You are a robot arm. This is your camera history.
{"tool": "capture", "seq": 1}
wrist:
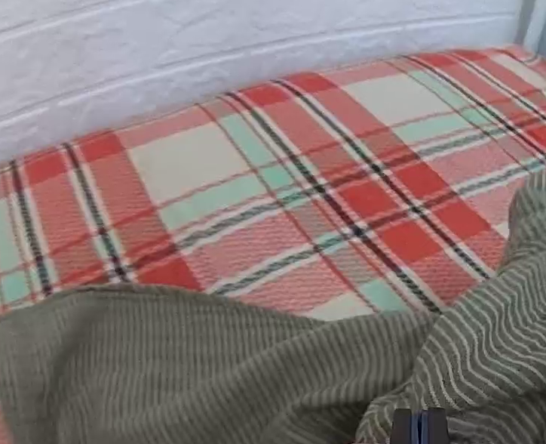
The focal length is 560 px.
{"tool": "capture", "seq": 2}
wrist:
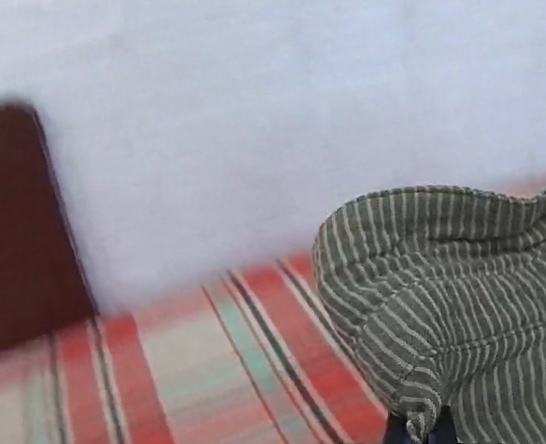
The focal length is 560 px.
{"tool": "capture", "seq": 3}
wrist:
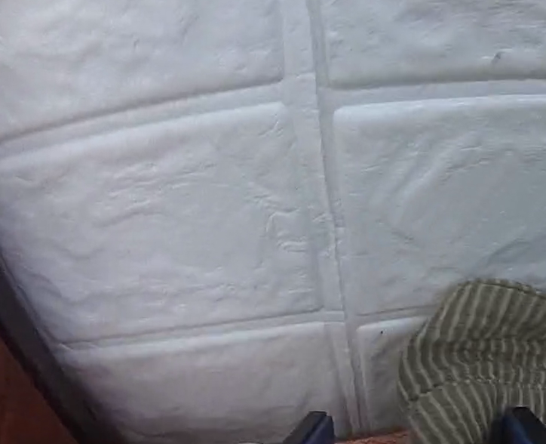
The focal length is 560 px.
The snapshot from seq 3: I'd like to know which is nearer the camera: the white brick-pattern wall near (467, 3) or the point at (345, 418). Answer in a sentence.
That would be the white brick-pattern wall near (467, 3).

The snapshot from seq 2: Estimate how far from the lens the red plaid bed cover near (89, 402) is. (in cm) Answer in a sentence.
Its depth is about 46.2 centimetres.

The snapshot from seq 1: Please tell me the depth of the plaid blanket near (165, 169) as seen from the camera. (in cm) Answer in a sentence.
The plaid blanket near (165, 169) sits about 42.6 centimetres away.

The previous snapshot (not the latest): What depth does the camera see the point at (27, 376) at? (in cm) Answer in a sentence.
It's roughly 50.6 centimetres from the lens.

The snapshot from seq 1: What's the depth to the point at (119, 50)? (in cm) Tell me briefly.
Maybe 48.3 centimetres.

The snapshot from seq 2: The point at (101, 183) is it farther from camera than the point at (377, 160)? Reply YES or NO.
NO

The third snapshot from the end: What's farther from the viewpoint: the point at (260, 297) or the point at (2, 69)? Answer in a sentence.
The farther one is the point at (2, 69).

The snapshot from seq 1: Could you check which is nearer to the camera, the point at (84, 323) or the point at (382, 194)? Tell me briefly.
Should be the point at (84, 323).

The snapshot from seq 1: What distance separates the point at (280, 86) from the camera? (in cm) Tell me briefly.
Roughly 52.0 centimetres.

